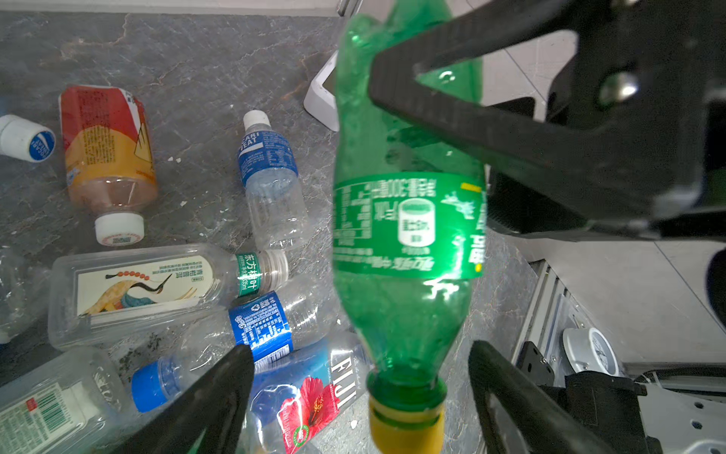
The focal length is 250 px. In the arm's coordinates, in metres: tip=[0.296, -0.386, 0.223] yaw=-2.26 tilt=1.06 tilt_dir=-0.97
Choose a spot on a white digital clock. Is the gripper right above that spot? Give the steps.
White digital clock: pixel (320, 102)
Where the gripper would land: (360, 362)
Offset right in the image ≈ 0.012 m, ignoring height (the point only appears left of the landing spot because of the viewpoint)
Offset up in the image ≈ 0.336 m
Image right, in the arm's axes = (cos(yaw), sin(yaw)) = (cos(-2.26), sin(-2.26)) = (-0.636, -0.772)
Image up, in the arm's axes = (-sin(yaw), cos(yaw)) = (0.772, -0.636)
Move = offset right × image right + offset up × image up = 0.012 × (-0.636, -0.772) + 0.336 × (0.772, -0.636) = (0.252, -0.223) m
Target = tip + move = (0.296, -0.386) + (0.252, -0.223) = (0.548, -0.609) m
Distance to move = √(0.252² + (-0.223)²) = 0.337 m
Lined up (within 0.02 m)? 0.337 ≥ 0.02, so no
